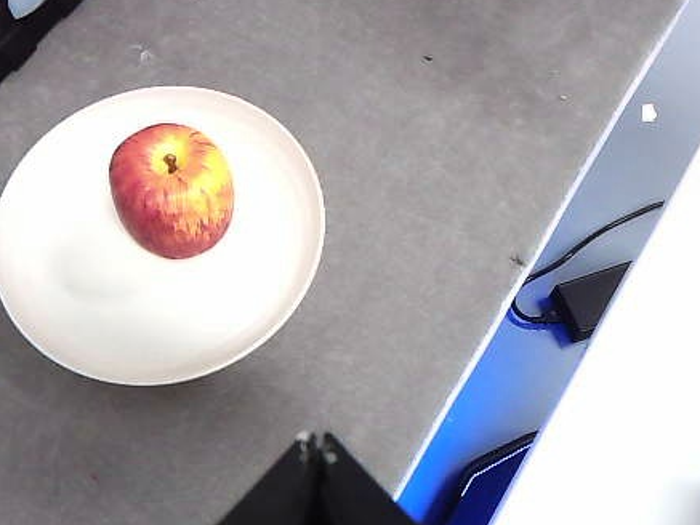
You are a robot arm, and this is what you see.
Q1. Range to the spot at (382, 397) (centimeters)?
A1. Depth: 41.8 cm.

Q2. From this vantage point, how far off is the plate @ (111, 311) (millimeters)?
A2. Its depth is about 432 mm.

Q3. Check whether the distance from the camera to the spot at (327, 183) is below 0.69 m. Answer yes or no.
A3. yes

